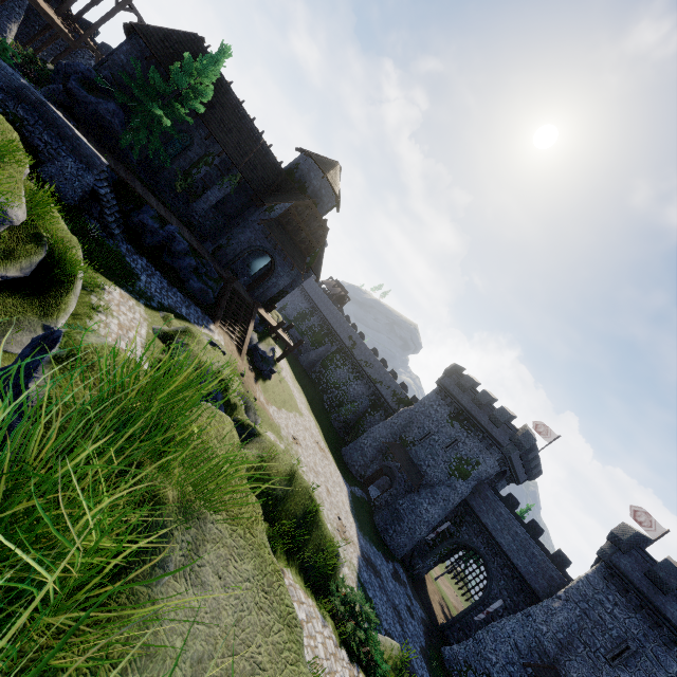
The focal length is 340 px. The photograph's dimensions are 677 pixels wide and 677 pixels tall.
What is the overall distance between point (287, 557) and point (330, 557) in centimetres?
272

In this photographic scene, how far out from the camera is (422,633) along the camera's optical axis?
25172 mm

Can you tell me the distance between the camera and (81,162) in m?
16.0

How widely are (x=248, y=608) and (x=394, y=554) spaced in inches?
1387

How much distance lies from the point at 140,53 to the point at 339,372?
1602 inches

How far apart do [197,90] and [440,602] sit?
49629mm

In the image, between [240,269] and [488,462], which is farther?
[240,269]

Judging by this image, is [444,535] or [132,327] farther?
[444,535]

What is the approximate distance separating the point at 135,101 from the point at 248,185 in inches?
342

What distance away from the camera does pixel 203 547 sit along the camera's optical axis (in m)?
2.28

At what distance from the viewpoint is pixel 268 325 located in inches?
1209

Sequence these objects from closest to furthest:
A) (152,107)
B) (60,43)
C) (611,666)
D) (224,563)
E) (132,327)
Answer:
(224,563) < (132,327) < (152,107) < (611,666) < (60,43)

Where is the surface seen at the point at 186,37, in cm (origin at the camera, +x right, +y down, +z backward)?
(-1002, -1986, -2234)

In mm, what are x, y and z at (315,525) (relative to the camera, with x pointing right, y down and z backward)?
(-861, 7067, -12812)

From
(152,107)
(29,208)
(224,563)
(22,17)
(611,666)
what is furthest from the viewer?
(22,17)

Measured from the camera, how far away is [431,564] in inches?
1388

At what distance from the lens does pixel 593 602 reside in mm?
24031

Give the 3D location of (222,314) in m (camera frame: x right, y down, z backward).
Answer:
(-8.52, -1.75, -24.89)

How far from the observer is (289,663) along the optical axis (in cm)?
217

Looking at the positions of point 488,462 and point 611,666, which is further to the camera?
point 488,462

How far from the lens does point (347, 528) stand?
25.0 m

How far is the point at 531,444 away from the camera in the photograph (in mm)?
31391

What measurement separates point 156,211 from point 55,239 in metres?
15.1
